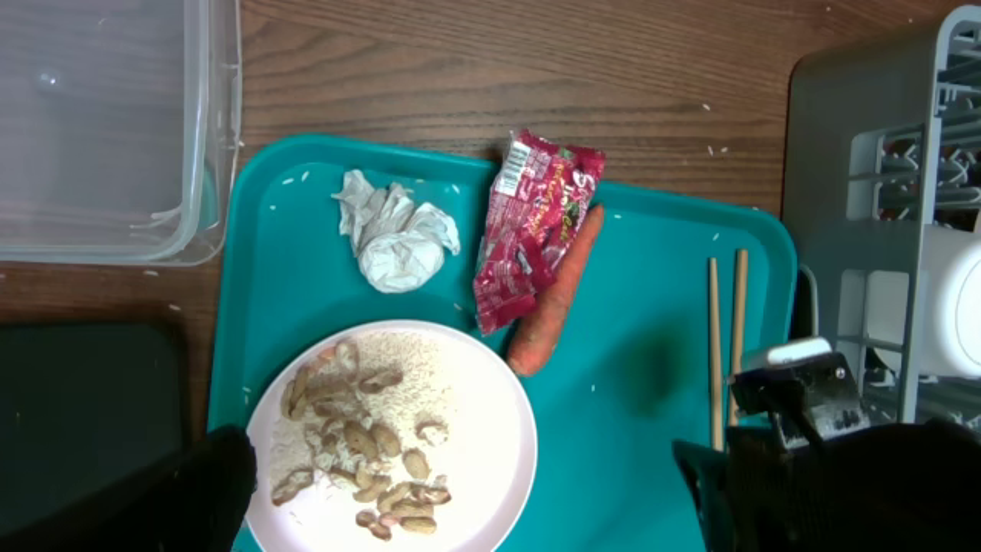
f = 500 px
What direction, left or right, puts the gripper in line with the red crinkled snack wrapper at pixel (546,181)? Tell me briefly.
Pretty sure it's right.
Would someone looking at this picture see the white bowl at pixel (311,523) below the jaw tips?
Yes.
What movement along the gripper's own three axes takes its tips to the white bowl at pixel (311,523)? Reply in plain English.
11.5 cm left, 21.0 cm down and 14.5 cm forward in the gripper frame.
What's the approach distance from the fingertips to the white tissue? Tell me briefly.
About 20.7 cm along the axis.
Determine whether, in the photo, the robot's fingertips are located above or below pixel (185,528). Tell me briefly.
In the photo, the robot's fingertips are above pixel (185,528).
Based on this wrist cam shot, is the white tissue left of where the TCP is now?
Yes
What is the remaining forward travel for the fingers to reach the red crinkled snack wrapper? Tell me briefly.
Approx. 24.1 cm.
